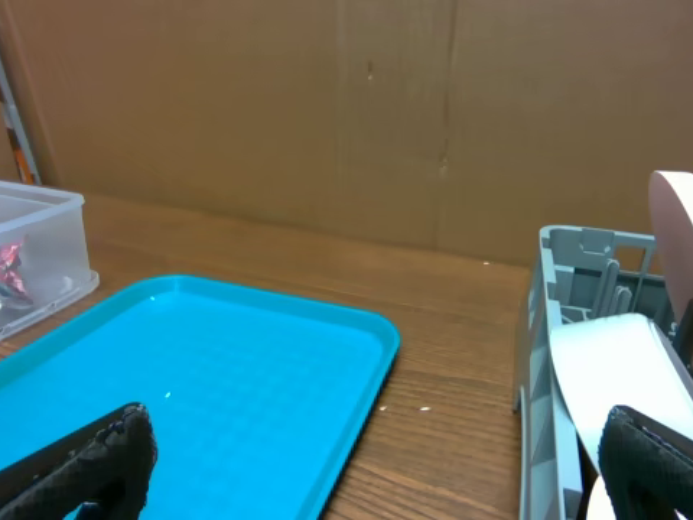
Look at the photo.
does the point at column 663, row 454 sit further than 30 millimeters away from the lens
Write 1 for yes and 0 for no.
1
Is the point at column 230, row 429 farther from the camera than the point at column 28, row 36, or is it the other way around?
the point at column 28, row 36
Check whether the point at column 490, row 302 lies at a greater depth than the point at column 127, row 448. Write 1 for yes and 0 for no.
1
